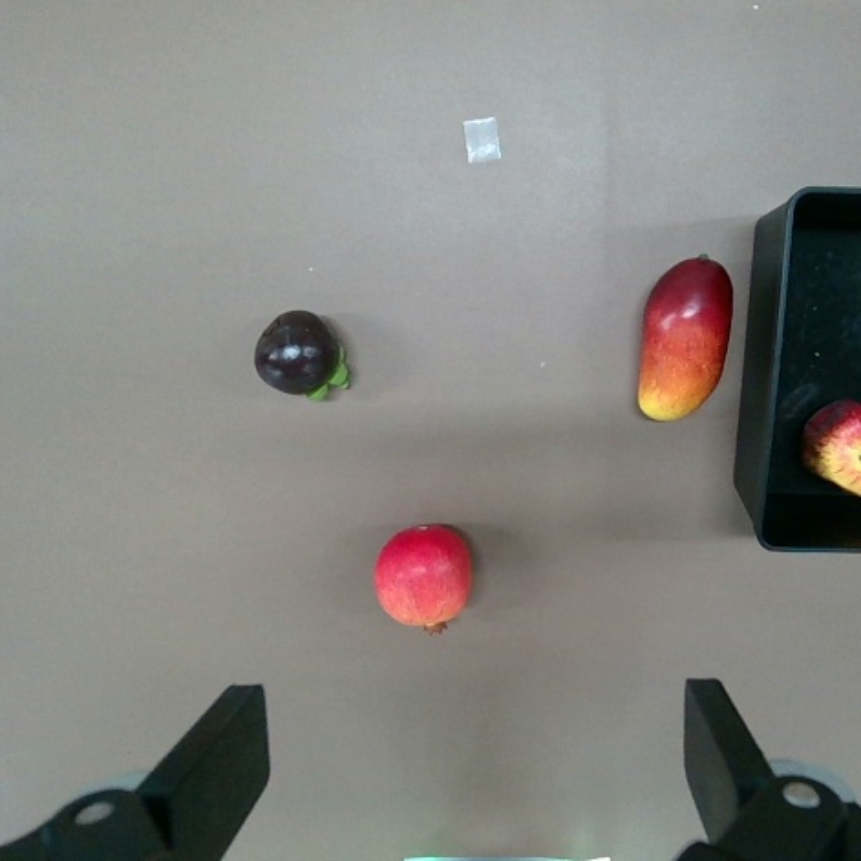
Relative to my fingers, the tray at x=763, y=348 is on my right.
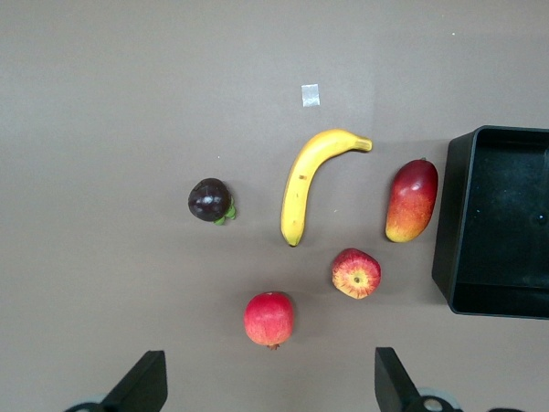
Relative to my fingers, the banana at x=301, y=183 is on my right.
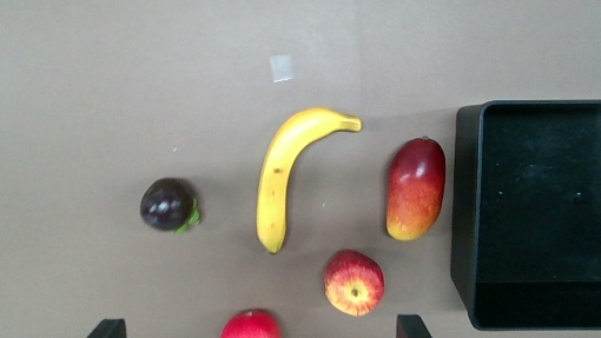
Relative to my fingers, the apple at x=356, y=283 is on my right.
